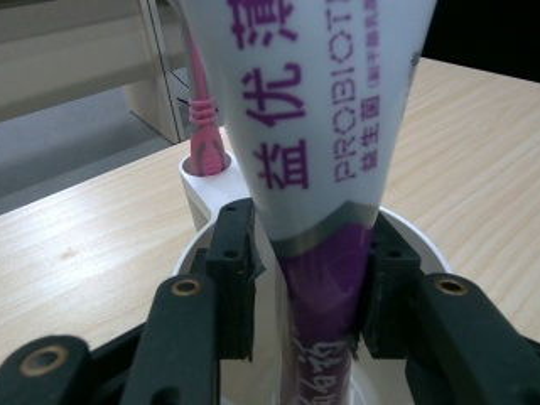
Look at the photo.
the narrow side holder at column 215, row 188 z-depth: 12.9 cm.
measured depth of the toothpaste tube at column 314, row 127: 4.7 cm.
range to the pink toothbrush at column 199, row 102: 11.1 cm.
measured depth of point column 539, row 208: 25.3 cm.
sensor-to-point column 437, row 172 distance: 29.3 cm.
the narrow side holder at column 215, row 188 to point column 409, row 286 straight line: 7.5 cm.
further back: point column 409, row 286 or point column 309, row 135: Point column 409, row 286.
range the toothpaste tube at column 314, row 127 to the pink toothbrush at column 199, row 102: 7.3 cm.
